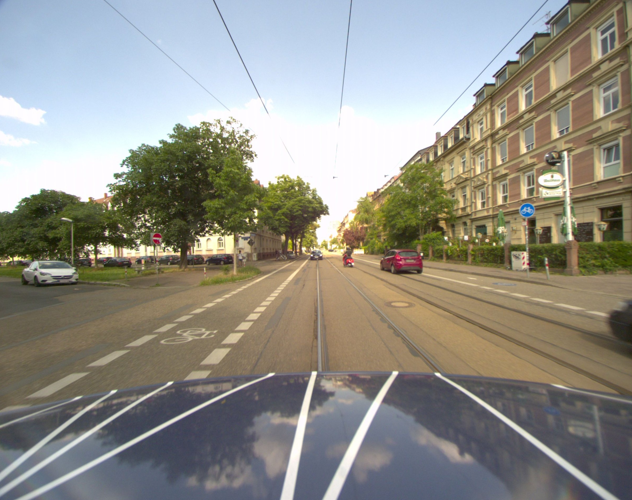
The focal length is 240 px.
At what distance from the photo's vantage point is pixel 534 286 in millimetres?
8949

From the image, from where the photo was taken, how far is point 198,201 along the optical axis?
67.7 ft

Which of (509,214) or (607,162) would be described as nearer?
(607,162)

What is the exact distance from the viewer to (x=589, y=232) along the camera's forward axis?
15033 millimetres

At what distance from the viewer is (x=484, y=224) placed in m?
24.6

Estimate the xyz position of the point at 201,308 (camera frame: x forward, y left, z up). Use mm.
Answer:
(7398, 3541, -1800)

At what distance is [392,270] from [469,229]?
54.2 ft

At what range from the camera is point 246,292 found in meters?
9.88

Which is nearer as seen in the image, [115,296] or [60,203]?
[115,296]

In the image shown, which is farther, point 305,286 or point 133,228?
point 133,228

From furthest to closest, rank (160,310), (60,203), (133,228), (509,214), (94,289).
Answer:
(60,203), (133,228), (509,214), (94,289), (160,310)

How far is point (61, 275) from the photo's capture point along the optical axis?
13.9 meters

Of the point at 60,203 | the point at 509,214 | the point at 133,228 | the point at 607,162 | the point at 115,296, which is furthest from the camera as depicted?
the point at 60,203

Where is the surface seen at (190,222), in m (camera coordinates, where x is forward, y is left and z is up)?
(18.79, 9.87, 2.16)

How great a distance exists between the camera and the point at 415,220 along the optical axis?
25.9 meters

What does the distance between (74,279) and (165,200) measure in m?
7.47

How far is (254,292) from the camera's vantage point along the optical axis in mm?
9717

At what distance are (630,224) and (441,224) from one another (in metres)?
18.6

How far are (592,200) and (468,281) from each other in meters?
12.1

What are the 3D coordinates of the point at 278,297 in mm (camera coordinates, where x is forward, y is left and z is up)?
(8495, 1308, -1700)

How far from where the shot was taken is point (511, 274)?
11883mm

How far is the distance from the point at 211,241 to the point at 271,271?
2146 centimetres

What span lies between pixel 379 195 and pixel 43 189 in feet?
200
